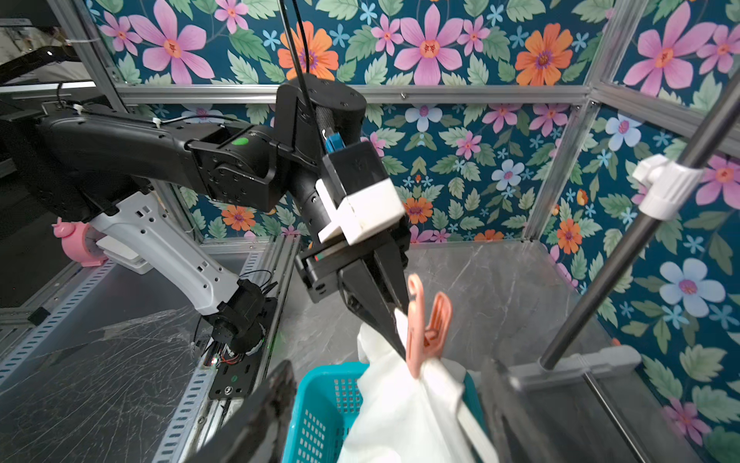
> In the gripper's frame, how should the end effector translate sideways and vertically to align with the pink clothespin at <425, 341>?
26 mm right / 44 mm down
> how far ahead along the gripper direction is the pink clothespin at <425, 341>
52 mm
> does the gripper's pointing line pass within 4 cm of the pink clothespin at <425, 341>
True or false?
False
